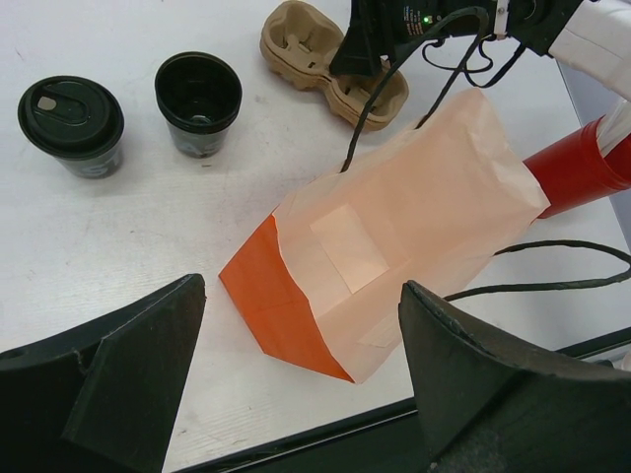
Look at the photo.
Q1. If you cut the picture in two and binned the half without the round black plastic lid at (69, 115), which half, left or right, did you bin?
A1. right

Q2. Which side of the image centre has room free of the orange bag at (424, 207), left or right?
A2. left

